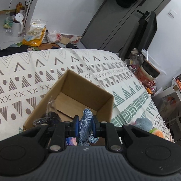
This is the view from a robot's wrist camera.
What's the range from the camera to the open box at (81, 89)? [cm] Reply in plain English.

Around 30.5 cm.

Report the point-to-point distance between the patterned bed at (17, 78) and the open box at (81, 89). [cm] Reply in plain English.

21.4 cm

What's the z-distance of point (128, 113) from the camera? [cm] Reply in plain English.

About 42.3 cm from the camera.

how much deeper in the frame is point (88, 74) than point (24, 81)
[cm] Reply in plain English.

Depth difference is 15.0 cm.

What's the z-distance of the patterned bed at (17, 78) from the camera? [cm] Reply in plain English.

Roughly 27.1 cm from the viewpoint.

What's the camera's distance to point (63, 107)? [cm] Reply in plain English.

That's 29.8 cm.

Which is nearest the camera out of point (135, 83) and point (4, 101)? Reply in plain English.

It looks like point (4, 101) is nearer.

